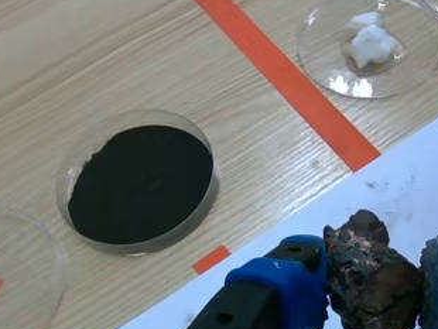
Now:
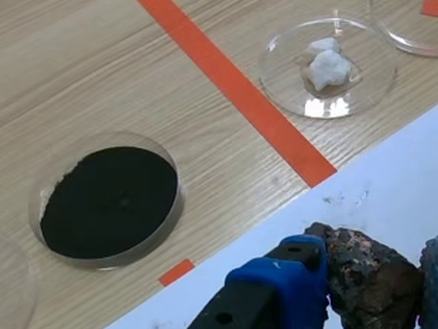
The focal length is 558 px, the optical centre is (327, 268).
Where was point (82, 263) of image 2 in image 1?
[112, 248]
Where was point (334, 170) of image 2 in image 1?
[377, 153]
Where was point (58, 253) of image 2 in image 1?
[87, 237]
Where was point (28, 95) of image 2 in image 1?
[55, 69]
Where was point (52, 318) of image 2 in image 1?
[82, 305]
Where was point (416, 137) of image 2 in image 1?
out of view
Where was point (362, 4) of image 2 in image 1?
out of view
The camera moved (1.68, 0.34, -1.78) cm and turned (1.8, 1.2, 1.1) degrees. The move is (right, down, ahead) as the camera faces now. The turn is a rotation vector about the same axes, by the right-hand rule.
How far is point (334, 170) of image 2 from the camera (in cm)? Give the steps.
In image 1: (377, 153)
Lens distortion: small
Corrected for the turn = (377, 153) rotated by (-1.8, -1.2, -1.1) degrees = (363, 171)
Disparity in x = 363 - 334 = 29 px
Pixels from centre = 363 - 327 = 36 px
Depth = (focal length · move right - pixels from centre · move ahead) / disparity = (558 · 1.68 - 36 · (-1.78)) / 29 = (937.44 - (-64.08)) / 29 = 1001.52 / 29 = 34.5 cm
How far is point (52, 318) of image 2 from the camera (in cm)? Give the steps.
In image 1: (82, 305)
Lens distortion: small
Corrected for the turn = (82, 305) rotated by (-1.8, -1.2, -1.1) degrees = (68, 328)
Disparity in x = 68 - 52 = 16 px
Pixels from centre = 68 - 327 = -259 px
Depth = (focal length · move right - pixels from centre · move ahead) / disparity = (558 · 1.68 - (-259) · (-1.78)) / 16 = (937.44 - 461.02) / 16 = 476.42 / 16 = 29.8 cm
